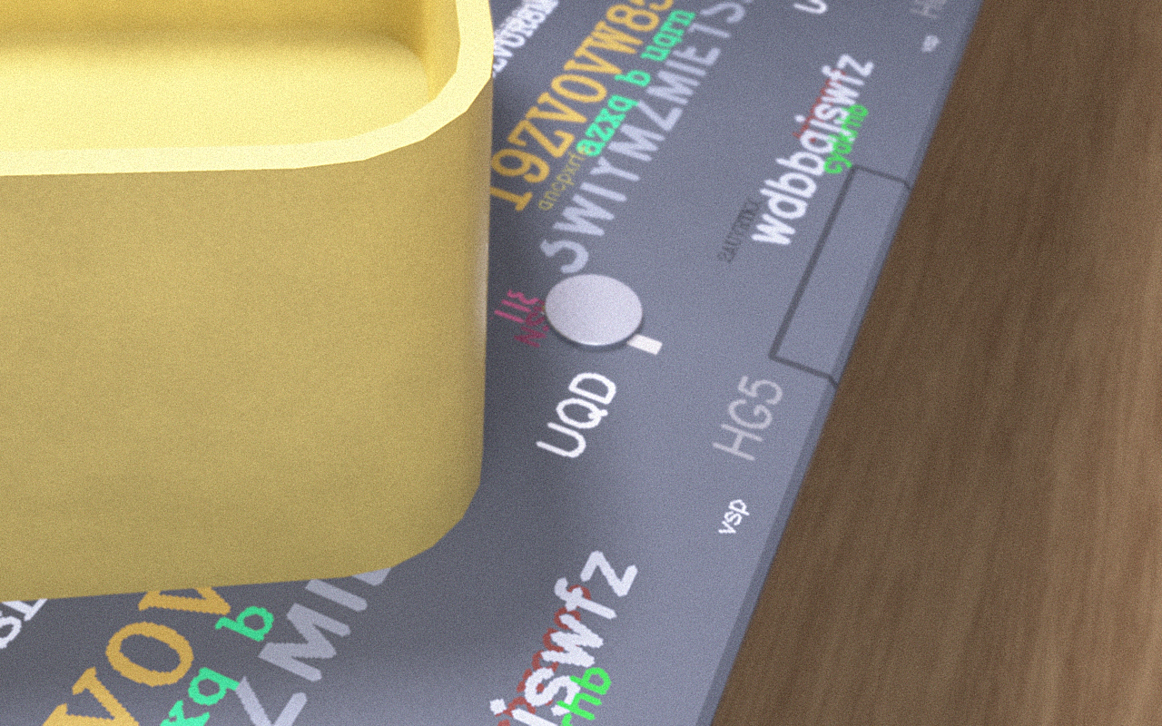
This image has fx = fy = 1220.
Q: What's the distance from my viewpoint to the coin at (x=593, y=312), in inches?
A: 9.5 inches
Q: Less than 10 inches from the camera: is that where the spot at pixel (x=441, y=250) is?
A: yes
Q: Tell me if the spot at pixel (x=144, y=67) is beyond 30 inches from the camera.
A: no
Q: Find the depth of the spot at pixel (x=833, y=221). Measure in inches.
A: 10.6 inches
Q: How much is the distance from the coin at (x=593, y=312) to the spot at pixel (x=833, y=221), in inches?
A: 2.5 inches
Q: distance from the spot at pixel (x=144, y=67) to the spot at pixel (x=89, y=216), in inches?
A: 6.3 inches
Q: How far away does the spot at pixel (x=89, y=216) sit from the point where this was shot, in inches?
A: 5.4 inches
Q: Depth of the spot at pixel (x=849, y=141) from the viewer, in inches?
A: 11.4 inches
